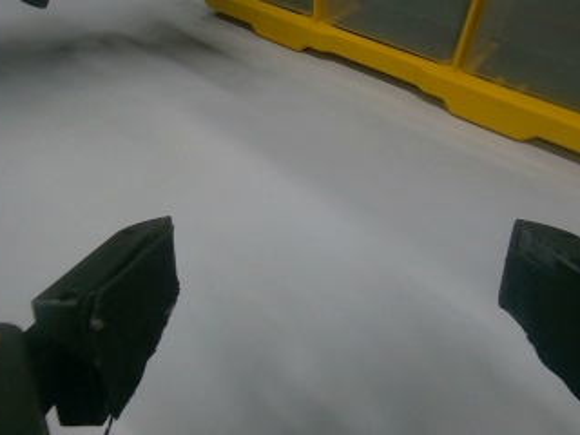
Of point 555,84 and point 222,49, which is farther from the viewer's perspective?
point 222,49

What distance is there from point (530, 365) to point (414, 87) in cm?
21.2

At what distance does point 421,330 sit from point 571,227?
109 mm

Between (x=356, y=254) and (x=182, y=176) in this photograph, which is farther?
(x=182, y=176)

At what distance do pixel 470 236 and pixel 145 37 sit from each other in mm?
322

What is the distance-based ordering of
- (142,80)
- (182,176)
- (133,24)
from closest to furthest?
(182,176)
(142,80)
(133,24)

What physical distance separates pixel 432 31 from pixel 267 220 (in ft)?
0.58

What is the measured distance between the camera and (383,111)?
0.28m

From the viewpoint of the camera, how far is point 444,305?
0.17 metres

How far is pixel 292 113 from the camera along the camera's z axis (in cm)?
27.4

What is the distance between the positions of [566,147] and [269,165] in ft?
0.62

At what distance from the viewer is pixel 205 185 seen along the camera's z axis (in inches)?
8.86

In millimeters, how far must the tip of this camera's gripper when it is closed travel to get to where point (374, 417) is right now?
76

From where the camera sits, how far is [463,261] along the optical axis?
189 millimetres

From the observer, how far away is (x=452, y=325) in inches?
6.56

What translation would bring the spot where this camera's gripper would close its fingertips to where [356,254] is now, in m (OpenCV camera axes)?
(0.021, 0.012, 0.080)

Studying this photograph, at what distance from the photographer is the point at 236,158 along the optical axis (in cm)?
24.1

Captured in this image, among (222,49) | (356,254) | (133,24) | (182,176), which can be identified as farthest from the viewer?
(133,24)

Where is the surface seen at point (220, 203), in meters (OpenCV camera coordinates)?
(-0.038, -0.007, 0.216)

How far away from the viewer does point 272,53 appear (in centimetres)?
33.4

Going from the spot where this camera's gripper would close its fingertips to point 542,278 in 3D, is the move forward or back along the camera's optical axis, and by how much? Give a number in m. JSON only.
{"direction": "back", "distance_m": 0.035}

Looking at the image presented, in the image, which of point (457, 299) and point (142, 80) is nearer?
point (457, 299)

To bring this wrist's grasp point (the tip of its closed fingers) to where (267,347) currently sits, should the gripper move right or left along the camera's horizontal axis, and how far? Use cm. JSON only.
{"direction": "left", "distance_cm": 2.0}

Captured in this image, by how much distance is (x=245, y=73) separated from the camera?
31.2 centimetres

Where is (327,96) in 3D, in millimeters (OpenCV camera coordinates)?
(27, -89, 289)

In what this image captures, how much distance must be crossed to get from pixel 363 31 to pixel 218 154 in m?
0.15

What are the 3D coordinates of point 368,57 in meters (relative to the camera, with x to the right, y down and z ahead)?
(0.060, -0.121, 0.296)
